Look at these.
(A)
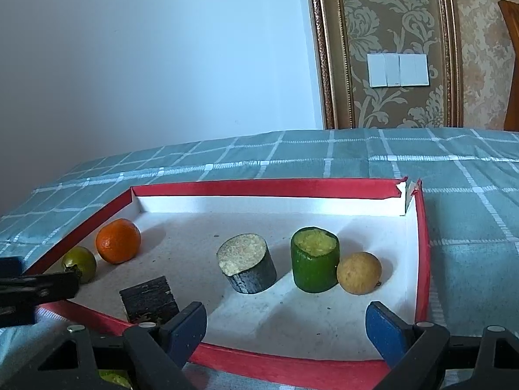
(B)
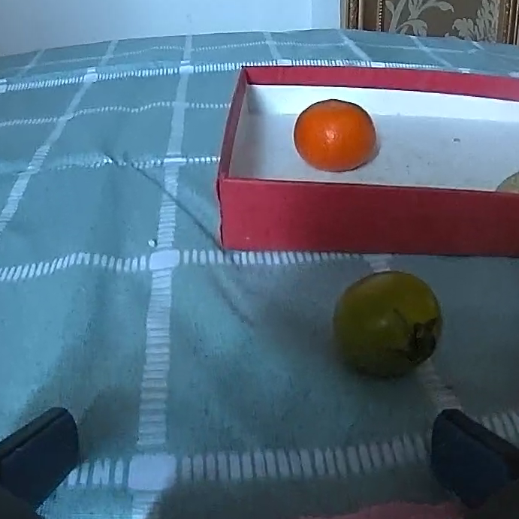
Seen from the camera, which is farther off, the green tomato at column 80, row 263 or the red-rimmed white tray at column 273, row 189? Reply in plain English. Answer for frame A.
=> The red-rimmed white tray, I'd say.
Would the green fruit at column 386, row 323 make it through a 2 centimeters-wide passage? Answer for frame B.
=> No.
